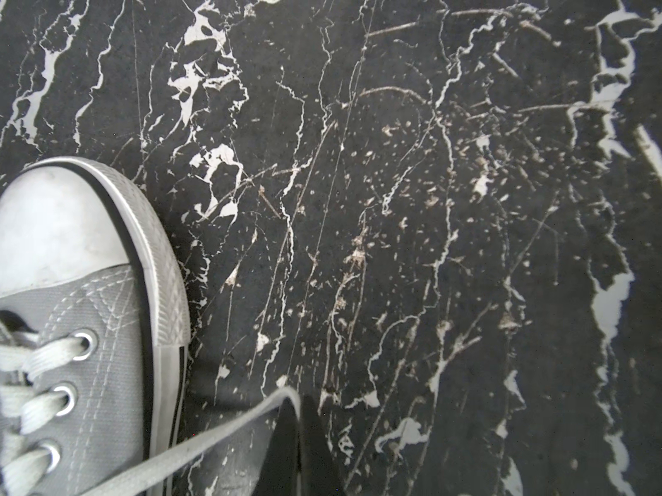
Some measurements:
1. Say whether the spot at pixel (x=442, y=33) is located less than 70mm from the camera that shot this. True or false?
False.
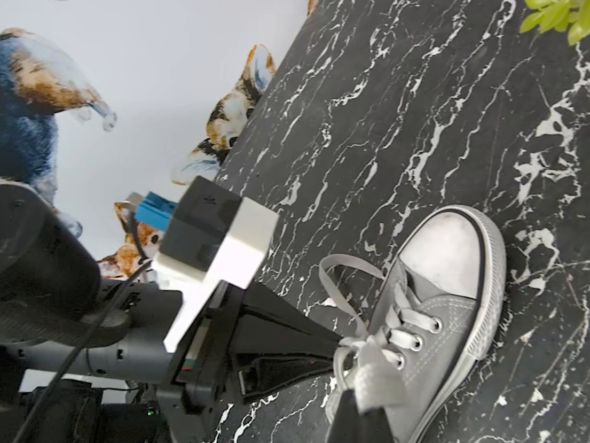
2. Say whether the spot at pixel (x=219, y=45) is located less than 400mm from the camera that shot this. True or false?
False.
